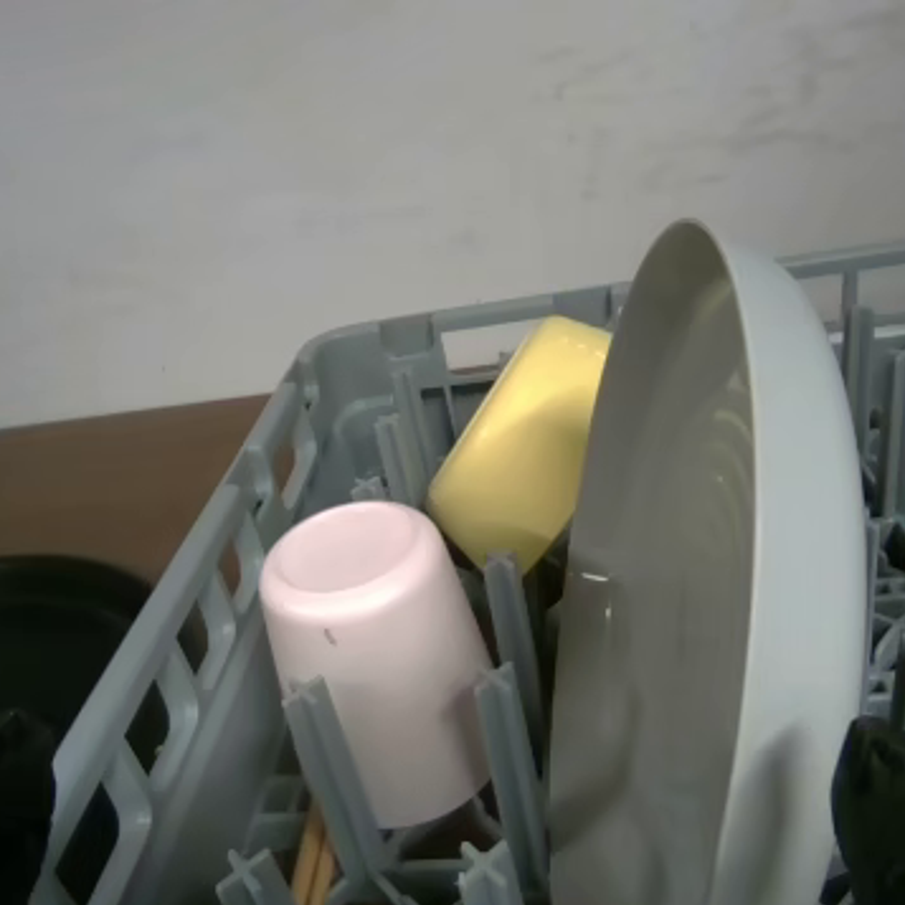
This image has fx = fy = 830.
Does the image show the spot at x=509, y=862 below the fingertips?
Yes.

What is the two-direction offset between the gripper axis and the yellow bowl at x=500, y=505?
Move 21 mm right and 70 mm down.

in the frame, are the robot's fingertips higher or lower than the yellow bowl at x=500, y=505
The robot's fingertips are lower in the frame.

